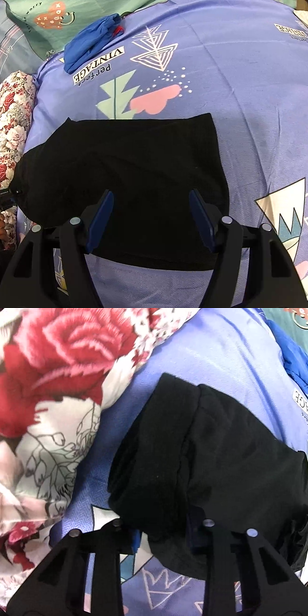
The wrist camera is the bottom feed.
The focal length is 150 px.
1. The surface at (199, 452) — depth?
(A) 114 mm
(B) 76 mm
(A)
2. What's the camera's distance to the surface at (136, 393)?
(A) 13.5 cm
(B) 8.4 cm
(A)
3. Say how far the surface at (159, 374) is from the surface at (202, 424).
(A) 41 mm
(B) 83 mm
(B)
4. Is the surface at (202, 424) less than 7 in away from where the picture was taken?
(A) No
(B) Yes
(B)
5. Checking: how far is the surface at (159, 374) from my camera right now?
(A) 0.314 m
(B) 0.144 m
(B)
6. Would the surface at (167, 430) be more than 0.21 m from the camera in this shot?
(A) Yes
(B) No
(B)
